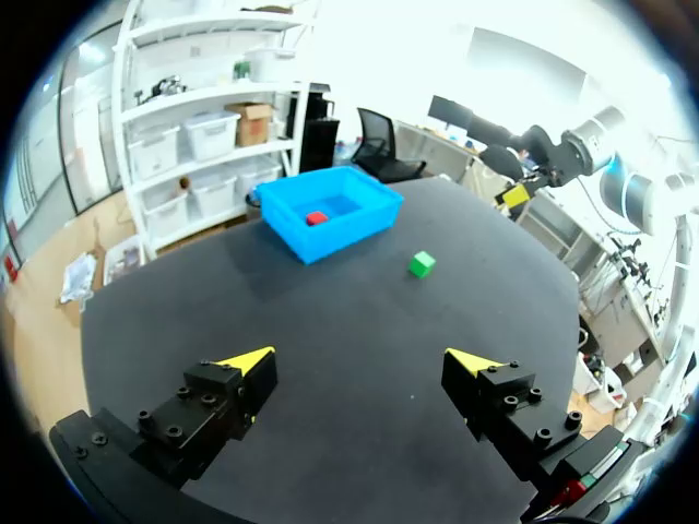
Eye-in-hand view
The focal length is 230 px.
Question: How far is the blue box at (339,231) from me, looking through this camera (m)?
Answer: The blue box at (339,231) lies at roughly 0.361 m from the camera.

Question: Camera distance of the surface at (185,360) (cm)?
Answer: The distance from the camera to the surface at (185,360) is 20.1 cm.

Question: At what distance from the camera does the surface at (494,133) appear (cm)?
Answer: From the lens, the surface at (494,133) is about 222.8 cm away.

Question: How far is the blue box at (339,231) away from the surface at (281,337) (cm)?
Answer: A straight line from the blue box at (339,231) to the surface at (281,337) would be 18.5 cm long.

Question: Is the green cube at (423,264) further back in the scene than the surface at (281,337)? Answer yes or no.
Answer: yes

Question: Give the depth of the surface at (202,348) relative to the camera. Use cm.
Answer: The surface at (202,348) appears at a camera distance of 22.0 cm.

